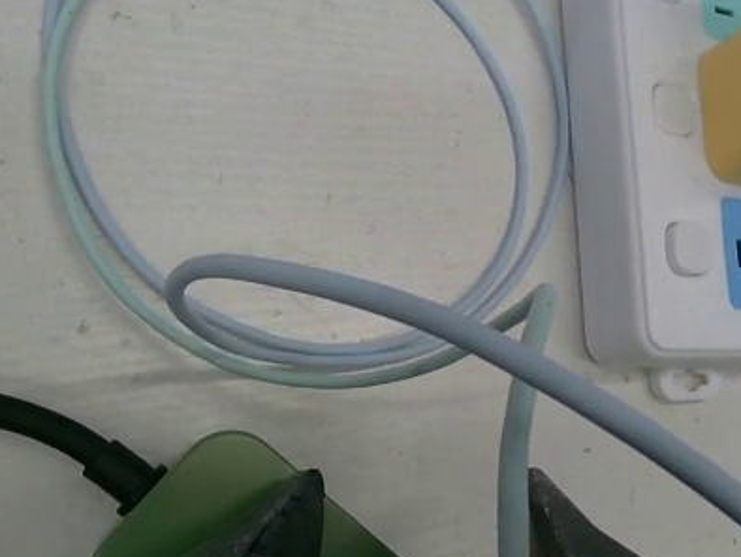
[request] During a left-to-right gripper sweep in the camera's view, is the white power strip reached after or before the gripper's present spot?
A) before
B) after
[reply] B) after
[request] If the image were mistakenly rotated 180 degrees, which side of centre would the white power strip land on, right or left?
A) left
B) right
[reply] A) left
